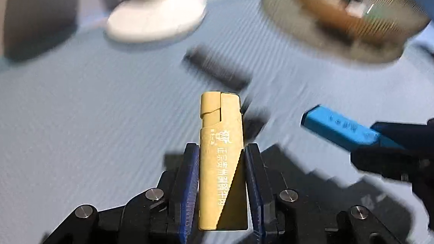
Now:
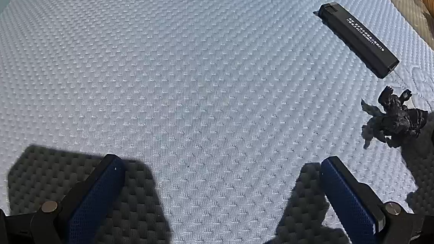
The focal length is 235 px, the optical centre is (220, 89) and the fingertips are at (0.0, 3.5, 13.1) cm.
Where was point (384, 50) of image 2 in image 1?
[231, 78]
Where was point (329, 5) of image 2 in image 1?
[191, 50]
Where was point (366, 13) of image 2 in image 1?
[233, 43]
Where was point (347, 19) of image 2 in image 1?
[205, 58]
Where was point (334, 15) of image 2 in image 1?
[196, 58]
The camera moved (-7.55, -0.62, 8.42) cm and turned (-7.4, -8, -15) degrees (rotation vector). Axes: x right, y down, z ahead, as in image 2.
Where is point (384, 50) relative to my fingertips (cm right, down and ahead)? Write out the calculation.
Same point in image 1: (231, 78)
Lens distortion: too large to triangulate
Depth by eye ≈ 15.5 cm
Right of the camera ≈ 13.3 cm
Down from the camera ≈ -3.2 cm
From the fingertips = (right, down, depth) − fingertips = (13.3, -3.2, 15.5) − (0.0, 3.5, 13.1) = (13.3, -6.7, 2.4) cm
Would the fingertips close on that exact spot? no
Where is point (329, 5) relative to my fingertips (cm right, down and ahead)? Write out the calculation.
Same point in image 1: (191, 50)
Lens distortion: too large to triangulate
Depth by eye ≈ 18.3 cm
Right of the camera ≈ 9.7 cm
Down from the camera ≈ -7.5 cm
From the fingertips = (right, down, depth) − fingertips = (9.7, -7.5, 18.3) − (0.0, 3.5, 13.1) = (9.7, -11.0, 5.2) cm
Would the fingertips close on that exact spot? no
